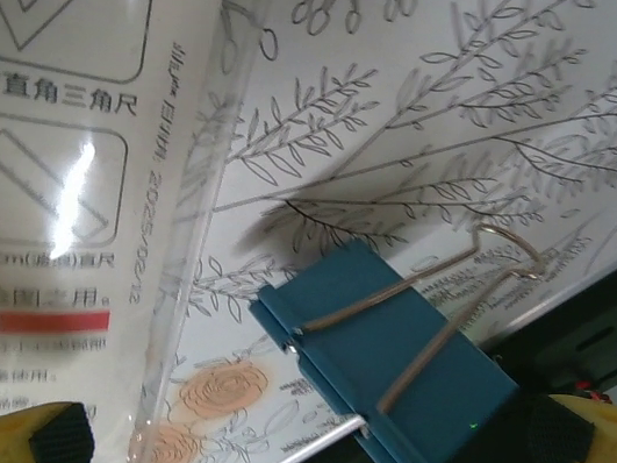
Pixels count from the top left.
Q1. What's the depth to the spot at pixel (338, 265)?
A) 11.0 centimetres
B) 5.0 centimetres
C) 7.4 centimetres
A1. A)

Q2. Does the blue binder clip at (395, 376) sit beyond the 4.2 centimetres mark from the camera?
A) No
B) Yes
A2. B)

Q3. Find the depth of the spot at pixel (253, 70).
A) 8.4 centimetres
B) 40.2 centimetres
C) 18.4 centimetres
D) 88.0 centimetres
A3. A)

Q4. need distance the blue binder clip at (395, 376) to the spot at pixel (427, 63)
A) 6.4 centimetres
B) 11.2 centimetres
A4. A)

